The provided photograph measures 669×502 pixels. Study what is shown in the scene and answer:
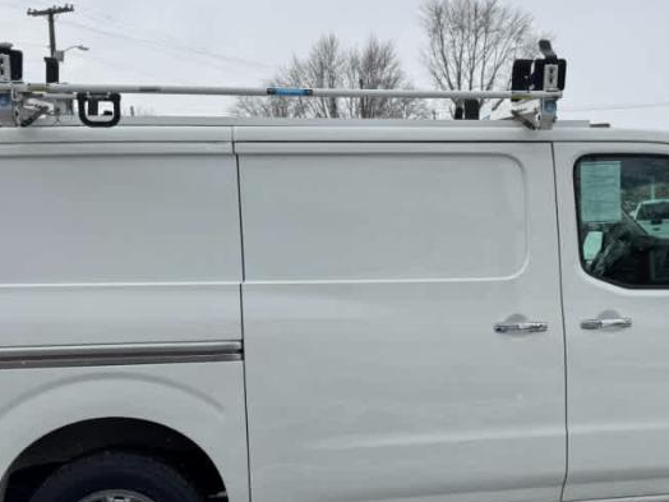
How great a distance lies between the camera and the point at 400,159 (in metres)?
4.56

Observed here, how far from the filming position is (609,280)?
461 centimetres

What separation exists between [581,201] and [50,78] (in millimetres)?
2433

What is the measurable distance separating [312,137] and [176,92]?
1.94 feet

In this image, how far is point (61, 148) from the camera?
441 centimetres

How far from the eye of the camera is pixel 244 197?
4458mm

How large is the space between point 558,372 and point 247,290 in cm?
142

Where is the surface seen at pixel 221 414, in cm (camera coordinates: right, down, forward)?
(-47, 69, 438)

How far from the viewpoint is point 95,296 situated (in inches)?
171

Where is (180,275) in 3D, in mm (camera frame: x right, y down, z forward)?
(-638, 106, 4401)

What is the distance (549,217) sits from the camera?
460cm

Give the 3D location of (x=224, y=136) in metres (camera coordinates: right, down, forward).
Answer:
(-0.46, -0.48, 4.48)

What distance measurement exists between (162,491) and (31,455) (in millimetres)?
573

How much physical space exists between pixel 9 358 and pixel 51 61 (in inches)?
51.9

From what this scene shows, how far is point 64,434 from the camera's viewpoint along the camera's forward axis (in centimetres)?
444

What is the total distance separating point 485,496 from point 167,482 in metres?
1.39

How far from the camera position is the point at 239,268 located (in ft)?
14.5

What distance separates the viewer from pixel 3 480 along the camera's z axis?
4331 millimetres
